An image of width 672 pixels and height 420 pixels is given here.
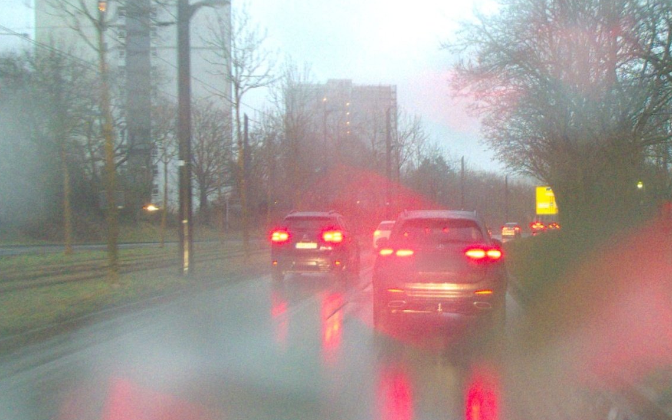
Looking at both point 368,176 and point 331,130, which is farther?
point 331,130

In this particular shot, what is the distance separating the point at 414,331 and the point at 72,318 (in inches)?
182

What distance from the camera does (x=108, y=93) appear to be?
18155 mm

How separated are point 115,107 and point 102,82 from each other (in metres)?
0.49

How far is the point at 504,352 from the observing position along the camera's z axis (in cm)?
1200

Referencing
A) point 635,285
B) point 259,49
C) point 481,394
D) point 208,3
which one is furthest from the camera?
point 259,49

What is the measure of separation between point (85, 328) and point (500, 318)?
5.56 metres

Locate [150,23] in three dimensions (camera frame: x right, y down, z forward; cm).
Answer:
(-346, -332, 1824)

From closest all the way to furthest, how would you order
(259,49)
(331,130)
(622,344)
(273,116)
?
1. (622,344)
2. (259,49)
3. (273,116)
4. (331,130)

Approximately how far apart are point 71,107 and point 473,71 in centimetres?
1663

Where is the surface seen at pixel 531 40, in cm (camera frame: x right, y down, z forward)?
(595, -493, 2868)

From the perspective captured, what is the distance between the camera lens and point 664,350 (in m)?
9.63

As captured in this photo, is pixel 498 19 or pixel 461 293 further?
pixel 498 19

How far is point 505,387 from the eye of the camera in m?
11.9

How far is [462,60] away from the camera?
98.0ft

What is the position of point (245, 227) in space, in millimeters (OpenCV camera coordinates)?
(-2696, 501, 28722)

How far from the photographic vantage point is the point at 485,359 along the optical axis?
12029 millimetres

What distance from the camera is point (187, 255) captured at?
22.2m

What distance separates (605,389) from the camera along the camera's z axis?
8522mm

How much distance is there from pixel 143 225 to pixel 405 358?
221ft

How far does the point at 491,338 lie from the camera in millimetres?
12045

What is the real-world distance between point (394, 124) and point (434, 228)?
1373 mm

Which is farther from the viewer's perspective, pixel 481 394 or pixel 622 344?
pixel 481 394
